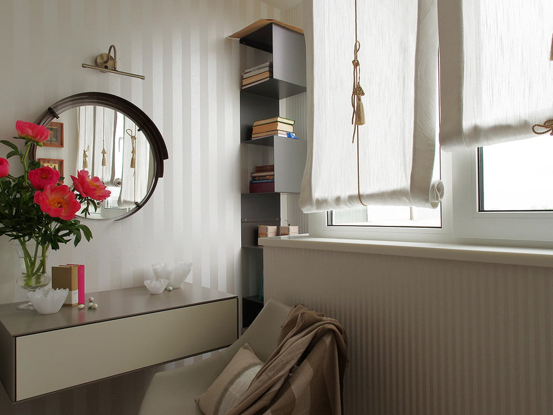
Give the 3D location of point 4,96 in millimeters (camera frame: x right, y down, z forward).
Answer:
(-1266, -517, 1880)

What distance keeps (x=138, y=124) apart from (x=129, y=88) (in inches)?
8.0

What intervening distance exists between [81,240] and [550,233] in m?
2.08

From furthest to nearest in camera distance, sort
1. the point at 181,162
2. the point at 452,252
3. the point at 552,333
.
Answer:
the point at 181,162 > the point at 452,252 > the point at 552,333

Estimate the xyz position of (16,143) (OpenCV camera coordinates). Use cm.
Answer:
(-123, -30, 190)

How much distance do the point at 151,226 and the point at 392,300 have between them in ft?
4.89

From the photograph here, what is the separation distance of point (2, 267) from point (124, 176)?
28.1 inches

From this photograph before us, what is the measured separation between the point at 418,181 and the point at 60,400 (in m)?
1.99

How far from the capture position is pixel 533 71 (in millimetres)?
1149

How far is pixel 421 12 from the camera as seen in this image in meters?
1.41

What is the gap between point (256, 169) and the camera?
110 inches

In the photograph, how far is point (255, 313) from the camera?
110 inches

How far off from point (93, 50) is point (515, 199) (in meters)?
2.13

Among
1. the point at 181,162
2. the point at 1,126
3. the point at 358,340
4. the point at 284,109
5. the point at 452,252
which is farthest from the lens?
the point at 284,109

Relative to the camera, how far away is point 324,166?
6.12ft

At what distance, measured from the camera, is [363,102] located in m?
1.68

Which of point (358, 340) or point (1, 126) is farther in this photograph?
point (1, 126)

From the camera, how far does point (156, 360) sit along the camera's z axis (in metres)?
1.80

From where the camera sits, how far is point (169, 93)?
241 cm

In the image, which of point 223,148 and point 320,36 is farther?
point 223,148

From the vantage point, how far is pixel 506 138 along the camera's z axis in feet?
3.90

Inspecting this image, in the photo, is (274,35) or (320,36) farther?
(274,35)

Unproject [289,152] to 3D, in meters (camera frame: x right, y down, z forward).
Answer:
(0.09, -0.37, 2.64)
